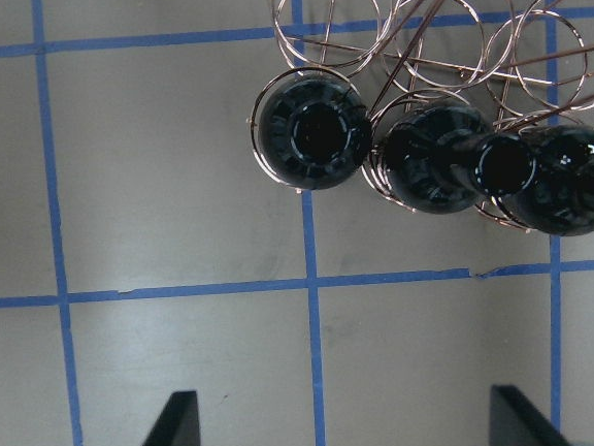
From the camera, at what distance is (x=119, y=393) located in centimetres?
47.9

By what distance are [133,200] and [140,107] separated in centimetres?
8.8

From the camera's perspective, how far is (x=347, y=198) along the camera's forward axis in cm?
45.4

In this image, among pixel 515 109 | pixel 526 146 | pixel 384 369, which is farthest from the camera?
pixel 384 369

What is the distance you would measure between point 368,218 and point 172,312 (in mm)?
211

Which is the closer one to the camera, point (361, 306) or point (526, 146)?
point (526, 146)

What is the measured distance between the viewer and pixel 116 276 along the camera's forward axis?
1.530ft

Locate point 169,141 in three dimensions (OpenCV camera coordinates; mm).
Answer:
(-120, -76, 452)

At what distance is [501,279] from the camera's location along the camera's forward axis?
46.0 cm

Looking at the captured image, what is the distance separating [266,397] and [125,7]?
395 millimetres

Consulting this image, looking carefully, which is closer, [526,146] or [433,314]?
[526,146]

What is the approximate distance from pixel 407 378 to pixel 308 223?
183 millimetres

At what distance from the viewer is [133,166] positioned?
0.46 meters

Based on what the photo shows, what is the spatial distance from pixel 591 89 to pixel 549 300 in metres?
0.20

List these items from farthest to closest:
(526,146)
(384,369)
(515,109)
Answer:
(384,369)
(515,109)
(526,146)

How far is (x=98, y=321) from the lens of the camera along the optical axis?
1.547 feet

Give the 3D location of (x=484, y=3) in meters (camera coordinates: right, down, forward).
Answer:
(0.172, -0.202, 0.431)

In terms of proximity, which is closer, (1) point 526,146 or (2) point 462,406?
(1) point 526,146

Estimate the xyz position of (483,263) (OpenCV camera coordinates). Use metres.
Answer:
(0.181, 0.040, 0.458)

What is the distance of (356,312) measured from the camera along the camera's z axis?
0.47 meters

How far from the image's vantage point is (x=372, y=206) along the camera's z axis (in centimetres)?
45.5

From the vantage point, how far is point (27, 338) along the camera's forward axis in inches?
18.67

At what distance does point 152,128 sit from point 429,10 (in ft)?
0.92
